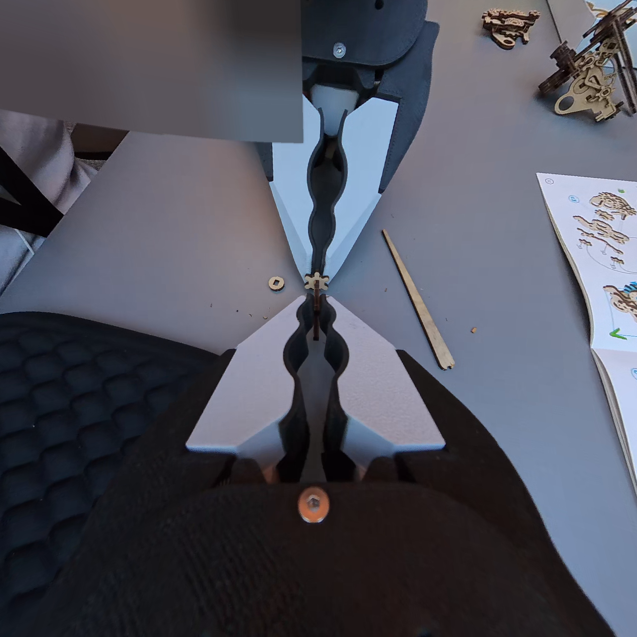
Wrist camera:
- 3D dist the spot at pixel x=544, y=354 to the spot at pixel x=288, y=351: 16.3cm
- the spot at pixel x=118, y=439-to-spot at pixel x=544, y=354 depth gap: 3.9cm
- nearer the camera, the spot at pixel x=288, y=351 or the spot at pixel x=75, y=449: The spot at pixel x=288, y=351
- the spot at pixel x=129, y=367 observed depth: 13.4cm
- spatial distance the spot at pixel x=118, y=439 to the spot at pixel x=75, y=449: 1.8cm
